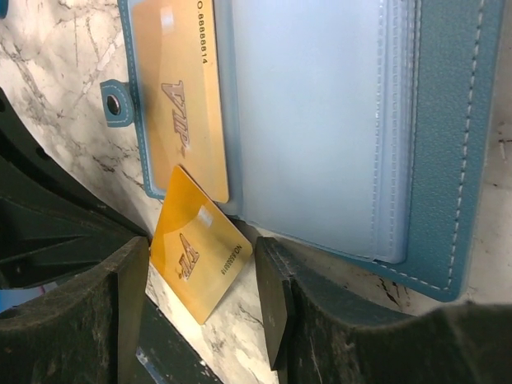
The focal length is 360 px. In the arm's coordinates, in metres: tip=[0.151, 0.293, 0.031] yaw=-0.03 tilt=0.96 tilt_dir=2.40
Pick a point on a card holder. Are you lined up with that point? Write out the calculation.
Card holder: at (434, 92)
Spot straight below the gripper: (224, 235)
Offset right in the picture ≈ 0.077 m
Offset up in the picture ≈ 0.061 m
Picture right, in the arm's axes = (cos(yaw), sin(yaw)) = (cos(-0.03), sin(-0.03)) = (1.000, -0.030)
Picture up, in the arm's axes = (-sin(yaw), cos(yaw)) = (0.030, 1.000)
Move = offset right × picture right + offset up × picture up = 0.077 × (1.000, -0.030) + 0.061 × (0.030, 1.000) = (0.079, 0.059) m
New position = tip + move = (0.151, 0.293) + (0.079, 0.059) = (0.230, 0.352) m
Distance to move = √(0.079² + 0.059²) = 0.099 m
Lined up (within 0.02 m)? 0.099 ≥ 0.02, so no
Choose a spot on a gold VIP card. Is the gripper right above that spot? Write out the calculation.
Gold VIP card: at (171, 22)
Spot straight below the gripper: (224, 235)
Offset right in the picture ≈ -0.026 m
Offset up in the picture ≈ 0.088 m
Picture right, in the arm's axes = (cos(yaw), sin(yaw)) = (cos(-0.03), sin(-0.03)) = (1.000, -0.030)
Picture up, in the arm's axes = (-sin(yaw), cos(yaw)) = (0.030, 1.000)
Move = offset right × picture right + offset up × picture up = -0.026 × (1.000, -0.030) + 0.088 × (0.030, 1.000) = (-0.023, 0.089) m
New position = tip + move = (0.151, 0.293) + (-0.023, 0.089) = (0.128, 0.382) m
Distance to move = √((-0.023)² + 0.089²) = 0.092 m
Lined up (within 0.02 m)? 0.092 ≥ 0.02, so no
